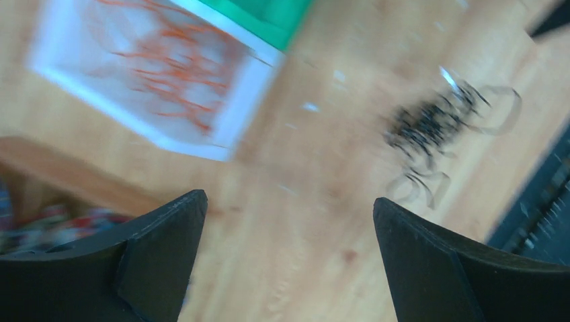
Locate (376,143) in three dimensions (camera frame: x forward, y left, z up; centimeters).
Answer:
(30.1, -9.0, 2.1)

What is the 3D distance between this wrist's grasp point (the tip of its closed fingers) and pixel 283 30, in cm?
17.1

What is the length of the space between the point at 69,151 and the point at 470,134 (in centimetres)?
45.9

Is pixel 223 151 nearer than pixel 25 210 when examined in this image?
Yes

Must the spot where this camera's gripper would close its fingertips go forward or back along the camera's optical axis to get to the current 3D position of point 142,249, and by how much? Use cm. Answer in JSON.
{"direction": "back", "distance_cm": 6.2}

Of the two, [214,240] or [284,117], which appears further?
[214,240]

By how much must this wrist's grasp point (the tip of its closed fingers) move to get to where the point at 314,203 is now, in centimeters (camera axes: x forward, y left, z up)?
(17.5, -2.8, -2.6)

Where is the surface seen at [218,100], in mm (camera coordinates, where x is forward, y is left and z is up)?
(311, 77, 68)

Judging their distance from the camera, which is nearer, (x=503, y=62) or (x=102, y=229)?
(x=503, y=62)

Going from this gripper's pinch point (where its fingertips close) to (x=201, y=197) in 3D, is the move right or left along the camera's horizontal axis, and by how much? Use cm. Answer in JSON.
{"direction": "left", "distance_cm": 4.5}

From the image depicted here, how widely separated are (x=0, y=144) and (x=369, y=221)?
0.429 metres

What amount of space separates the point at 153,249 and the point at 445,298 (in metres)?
0.089

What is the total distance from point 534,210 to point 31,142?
586 millimetres

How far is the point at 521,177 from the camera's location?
286 millimetres

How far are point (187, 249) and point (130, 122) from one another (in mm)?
173

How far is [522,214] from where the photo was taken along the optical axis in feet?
0.993

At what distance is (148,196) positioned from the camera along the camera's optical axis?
0.348m

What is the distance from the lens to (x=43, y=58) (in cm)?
25.1

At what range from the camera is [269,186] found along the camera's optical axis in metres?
0.328

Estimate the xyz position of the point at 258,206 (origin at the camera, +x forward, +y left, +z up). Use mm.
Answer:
(335, 36, -49)

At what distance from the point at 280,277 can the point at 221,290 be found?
0.264ft

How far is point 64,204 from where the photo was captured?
1.091 ft

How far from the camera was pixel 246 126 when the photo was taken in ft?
1.041

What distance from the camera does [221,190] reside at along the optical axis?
0.338 meters

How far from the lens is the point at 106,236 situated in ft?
0.281
